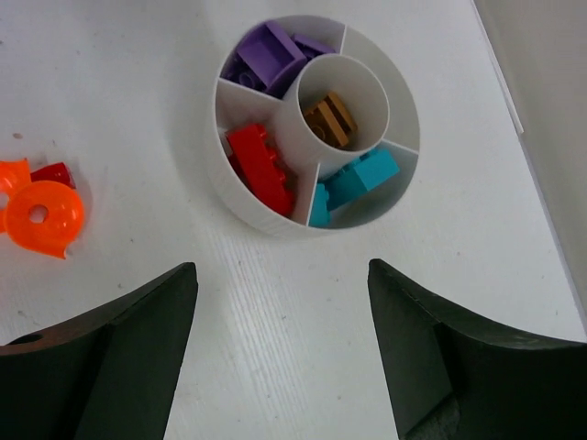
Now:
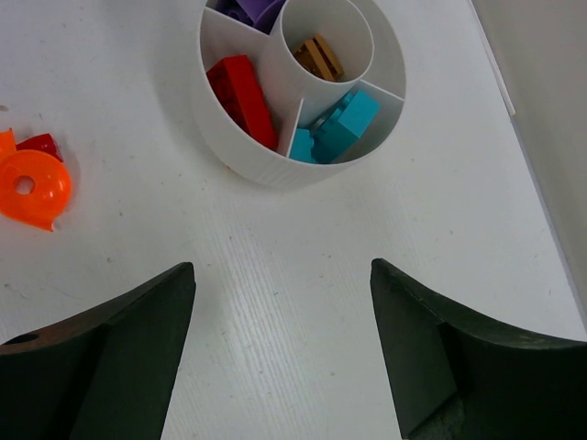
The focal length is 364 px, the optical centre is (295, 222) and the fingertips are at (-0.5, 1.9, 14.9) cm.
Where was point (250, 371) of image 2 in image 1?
[258, 395]
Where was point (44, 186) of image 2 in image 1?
[57, 215]
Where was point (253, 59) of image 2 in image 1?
[267, 120]
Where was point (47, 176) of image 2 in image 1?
[61, 205]
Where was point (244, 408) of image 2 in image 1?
[251, 432]
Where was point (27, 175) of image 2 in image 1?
[41, 204]
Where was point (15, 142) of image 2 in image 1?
[29, 171]
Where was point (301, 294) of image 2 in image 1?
[308, 318]
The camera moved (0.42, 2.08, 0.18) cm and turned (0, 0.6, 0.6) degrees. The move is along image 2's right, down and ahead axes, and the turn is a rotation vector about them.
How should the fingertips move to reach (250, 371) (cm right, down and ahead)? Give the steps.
In image 1: (258, 395)
Lens distortion: small
Without the rotation = (258, 395) rotated by (0, -0.6, -0.6) degrees = (256, 396)
Parallax in y = 396 - 371 = 25 px
Pixels from centre = 396 - 222 = 174 px
Depth = (focal length * move down - pixels from centre * move ahead) / parallax = (364 * 2.08 - 174 * 0.18) / 25 = (757.12 - 31.32) / 25 = 725.8 / 25 = 29.0 cm
Right of the camera = (x - centre x) * depth / focal length = (250 - 295) * 29.0 / 364 = -3.6 cm
Down from the camera = (y - centre y) * depth / focal length = (371 - 222) * 29.0 / 364 = 11.9 cm
From the fingertips = (right, down, depth) - fingertips = (-3.6, 11.9, 29.0) - (-0.5, 1.9, 14.9) = (-3.1, 10.0, 14.1) cm
Between the fingers? no
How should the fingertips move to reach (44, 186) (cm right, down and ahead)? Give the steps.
In image 1: (57, 215)
Lens distortion: small
Without the rotation = (57, 215) rotated by (0, -0.6, -0.6) degrees = (51, 217)
Parallax in y = 217 - 186 = 31 px
Pixels from centre = 217 - 222 = -5 px
Depth = (focal length * move down - pixels from centre * move ahead) / parallax = (364 * 2.08 - (-5) * 0.18) / 31 = (757.12 - (-0.9)) / 31 = 758.02 / 31 = 24.5 cm
Right of the camera: about -17.1 cm
Down from the camera: about -2.5 cm
From the fingertips = (right, down, depth) - fingertips = (-17.1, -2.5, 24.5) - (-0.5, 1.9, 14.9) = (-16.6, -4.4, 9.6) cm
Between the fingers? no
